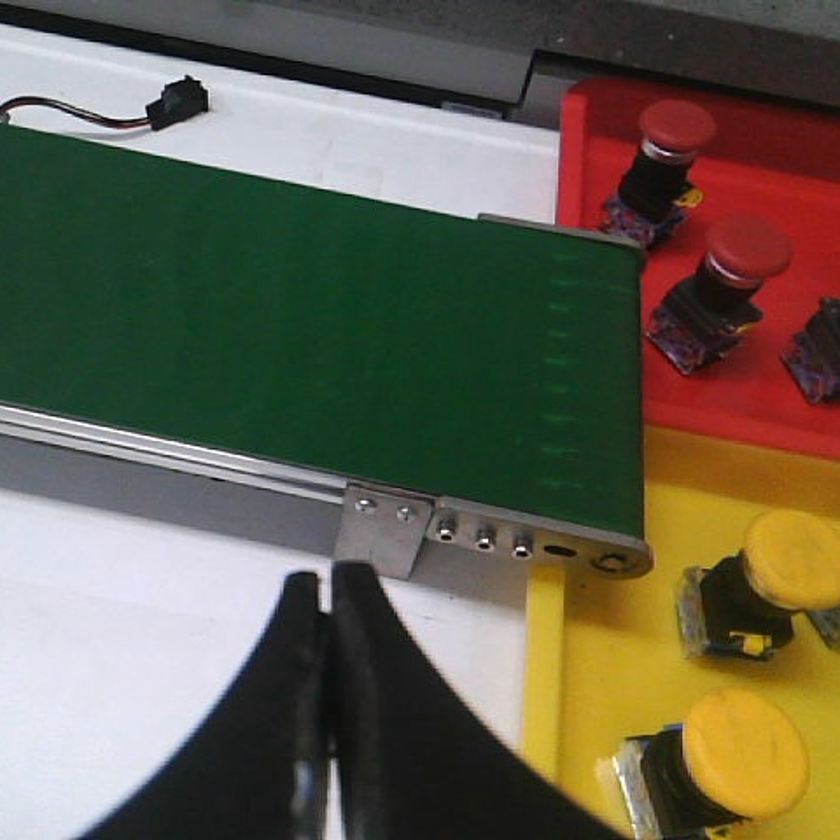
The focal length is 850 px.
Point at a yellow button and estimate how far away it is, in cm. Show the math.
Location: (744, 751)
Edge pixels: (705, 794), (785, 714)
Size in the image = sqrt((785 - 705)**2 + (794 - 714)**2) = 113 px
True size ~ 3.7 cm
Distance = focal length * true size / size in the image = 850 * 3.7 / 113 = 27.8 cm
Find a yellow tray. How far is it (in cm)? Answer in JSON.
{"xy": [609, 674], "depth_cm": 34.9}
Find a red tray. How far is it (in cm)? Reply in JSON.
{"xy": [807, 170], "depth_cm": 52.9}
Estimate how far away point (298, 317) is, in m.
0.358
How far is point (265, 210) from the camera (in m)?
0.391
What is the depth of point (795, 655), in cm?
35.7
